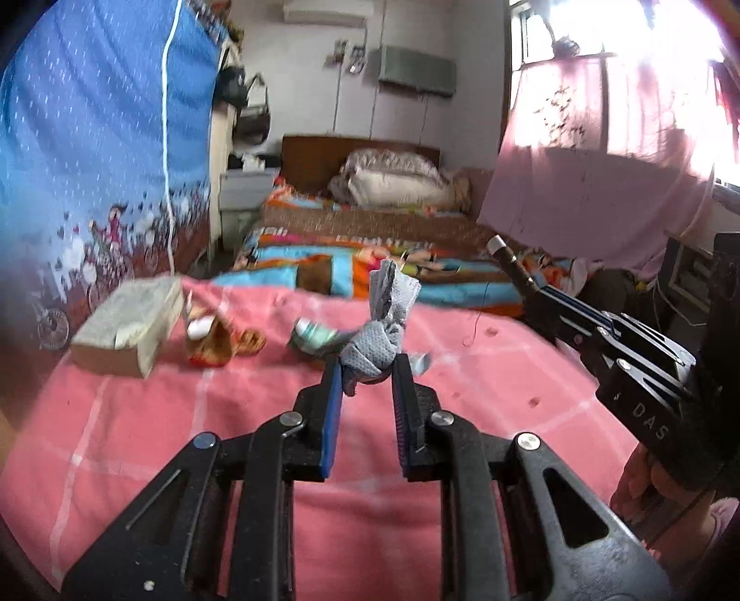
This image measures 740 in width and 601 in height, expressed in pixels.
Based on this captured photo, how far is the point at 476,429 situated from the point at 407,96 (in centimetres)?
279.6

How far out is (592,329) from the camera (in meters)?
0.117

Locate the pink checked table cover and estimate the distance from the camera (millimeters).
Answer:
(247, 401), 180 millimeters

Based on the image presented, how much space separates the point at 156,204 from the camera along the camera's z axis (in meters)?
0.787

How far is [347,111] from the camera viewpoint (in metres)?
2.119

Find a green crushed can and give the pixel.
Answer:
(312, 334)

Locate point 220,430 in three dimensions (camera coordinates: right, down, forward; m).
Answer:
(-0.094, 0.088, 0.153)

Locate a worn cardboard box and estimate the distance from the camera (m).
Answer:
(132,323), 0.187 m

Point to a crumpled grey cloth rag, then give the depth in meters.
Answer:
(381, 331), 0.122 meters

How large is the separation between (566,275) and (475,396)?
0.855 meters

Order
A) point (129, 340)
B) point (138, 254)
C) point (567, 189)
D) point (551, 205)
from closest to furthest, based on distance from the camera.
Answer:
point (129, 340) < point (138, 254) < point (567, 189) < point (551, 205)

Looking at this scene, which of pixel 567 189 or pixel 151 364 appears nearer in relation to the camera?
pixel 151 364

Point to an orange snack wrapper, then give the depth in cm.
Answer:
(217, 340), 19.9 cm

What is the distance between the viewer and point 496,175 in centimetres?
160.1

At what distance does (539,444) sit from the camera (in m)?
0.061

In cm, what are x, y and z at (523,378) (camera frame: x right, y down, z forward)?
(14.6, 7.7, 22.4)

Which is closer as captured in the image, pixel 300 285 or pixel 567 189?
pixel 300 285

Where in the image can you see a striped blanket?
(370,263)

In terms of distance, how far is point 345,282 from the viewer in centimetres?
57.0

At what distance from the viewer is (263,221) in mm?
1188

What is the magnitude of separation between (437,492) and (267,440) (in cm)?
11.8

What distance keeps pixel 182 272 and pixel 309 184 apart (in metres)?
1.384

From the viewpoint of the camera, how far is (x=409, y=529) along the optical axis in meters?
0.111
